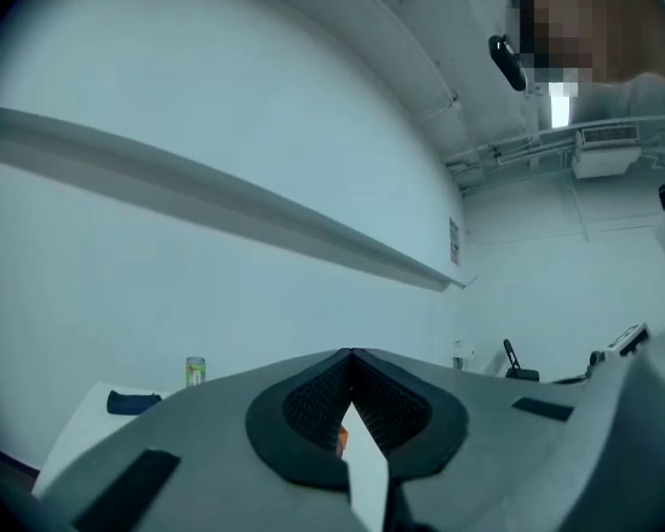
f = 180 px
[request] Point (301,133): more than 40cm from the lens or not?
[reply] yes
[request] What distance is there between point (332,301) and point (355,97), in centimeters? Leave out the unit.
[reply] 133.7
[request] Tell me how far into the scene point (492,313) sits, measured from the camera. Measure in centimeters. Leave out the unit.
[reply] 196.4
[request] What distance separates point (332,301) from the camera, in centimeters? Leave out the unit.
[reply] 97.9
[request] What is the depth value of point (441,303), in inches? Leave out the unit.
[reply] 78.3
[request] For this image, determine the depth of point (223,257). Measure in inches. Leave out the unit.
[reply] 26.1
